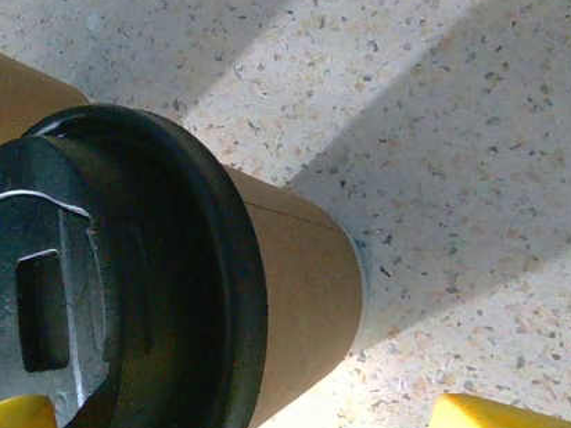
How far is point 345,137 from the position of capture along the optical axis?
0.184 meters

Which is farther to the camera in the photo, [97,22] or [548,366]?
[97,22]

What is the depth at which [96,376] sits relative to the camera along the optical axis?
0.082 m

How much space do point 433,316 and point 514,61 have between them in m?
0.077

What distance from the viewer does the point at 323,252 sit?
0.146 metres

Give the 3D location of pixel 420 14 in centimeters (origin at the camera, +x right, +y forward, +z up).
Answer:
(4.2, 17.4, 6.2)

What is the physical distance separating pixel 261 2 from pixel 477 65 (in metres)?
0.084

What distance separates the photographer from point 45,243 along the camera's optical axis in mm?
95

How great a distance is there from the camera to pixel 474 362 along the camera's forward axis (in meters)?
0.160

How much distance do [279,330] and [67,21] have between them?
22.0cm

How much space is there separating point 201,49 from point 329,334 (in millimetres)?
130

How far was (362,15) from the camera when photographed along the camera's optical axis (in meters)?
0.184

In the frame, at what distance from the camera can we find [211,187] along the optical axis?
0.094 metres

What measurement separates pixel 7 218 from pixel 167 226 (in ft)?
0.120

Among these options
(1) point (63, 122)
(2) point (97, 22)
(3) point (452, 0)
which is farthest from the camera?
(2) point (97, 22)

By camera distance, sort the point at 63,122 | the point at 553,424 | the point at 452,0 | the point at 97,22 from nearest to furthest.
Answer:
the point at 553,424
the point at 63,122
the point at 452,0
the point at 97,22

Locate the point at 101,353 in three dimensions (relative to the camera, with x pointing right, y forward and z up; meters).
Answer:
(-0.028, 0.081, -0.021)

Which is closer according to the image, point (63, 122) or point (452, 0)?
point (63, 122)

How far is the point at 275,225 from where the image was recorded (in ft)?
0.395

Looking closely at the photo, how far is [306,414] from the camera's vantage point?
0.184m

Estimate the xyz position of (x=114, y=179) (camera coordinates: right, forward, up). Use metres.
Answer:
(-0.029, 0.090, 0.006)

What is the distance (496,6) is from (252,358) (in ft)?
0.427

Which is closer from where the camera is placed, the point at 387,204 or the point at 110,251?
the point at 110,251
